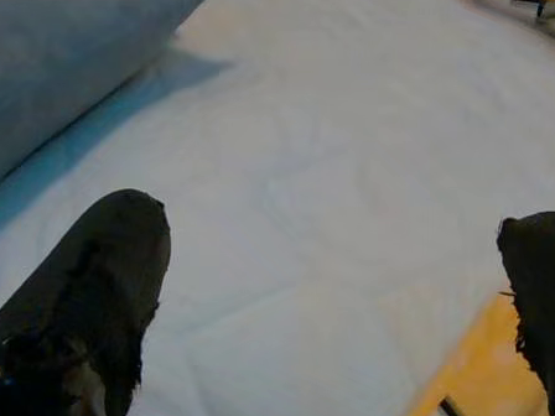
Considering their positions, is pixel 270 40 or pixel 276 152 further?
pixel 270 40

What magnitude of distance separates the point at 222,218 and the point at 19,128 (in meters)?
0.149

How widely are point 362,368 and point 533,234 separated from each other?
7.33 inches

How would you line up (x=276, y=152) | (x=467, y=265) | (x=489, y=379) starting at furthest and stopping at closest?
(x=276, y=152) > (x=467, y=265) > (x=489, y=379)

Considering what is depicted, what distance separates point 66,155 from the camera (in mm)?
395

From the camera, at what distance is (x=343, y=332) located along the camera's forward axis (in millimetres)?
274

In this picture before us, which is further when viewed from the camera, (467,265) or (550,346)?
(467,265)

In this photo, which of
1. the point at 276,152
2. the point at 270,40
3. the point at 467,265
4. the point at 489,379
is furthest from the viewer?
the point at 270,40

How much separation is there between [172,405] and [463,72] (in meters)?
0.361

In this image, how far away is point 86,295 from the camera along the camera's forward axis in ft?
0.226

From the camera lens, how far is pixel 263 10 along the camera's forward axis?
580mm

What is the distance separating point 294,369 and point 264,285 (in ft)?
0.173

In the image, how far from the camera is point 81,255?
0.074 meters

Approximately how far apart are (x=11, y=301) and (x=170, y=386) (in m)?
0.228

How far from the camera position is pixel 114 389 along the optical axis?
70mm

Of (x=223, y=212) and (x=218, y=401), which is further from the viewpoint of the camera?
(x=223, y=212)

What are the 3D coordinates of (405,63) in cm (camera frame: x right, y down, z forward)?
(12.0, -13.5, 46.5)

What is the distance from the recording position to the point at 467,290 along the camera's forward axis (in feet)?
0.920

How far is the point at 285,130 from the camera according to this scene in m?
0.401

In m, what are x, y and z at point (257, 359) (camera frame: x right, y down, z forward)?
(-0.011, 0.081, 0.275)

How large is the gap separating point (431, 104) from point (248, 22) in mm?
245

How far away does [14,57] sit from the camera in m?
0.329

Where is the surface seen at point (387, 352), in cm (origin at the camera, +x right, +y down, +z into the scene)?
(5.7, 7.4, 26.2)
